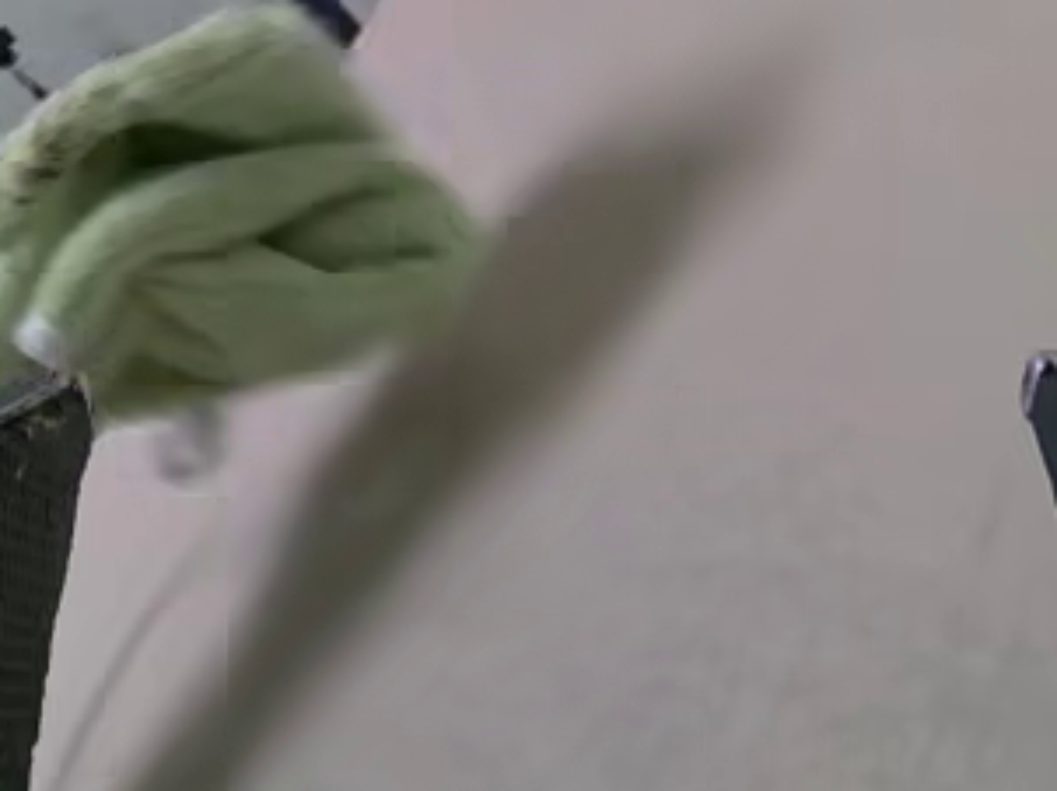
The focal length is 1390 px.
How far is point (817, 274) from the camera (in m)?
0.30
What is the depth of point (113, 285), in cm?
33.0
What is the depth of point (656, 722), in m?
0.25
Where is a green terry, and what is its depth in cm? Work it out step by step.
Location: (208, 225)
Edge pixels: (96, 67), (232, 389)
Size in the image = sqrt((232 - 96)^2 + (389 - 67)^2) = 350 px
Actual size: about 8.7 cm
Distance = focal length * actual size / size in the image = 1390 * 8.7 / 350 = 34.6 cm
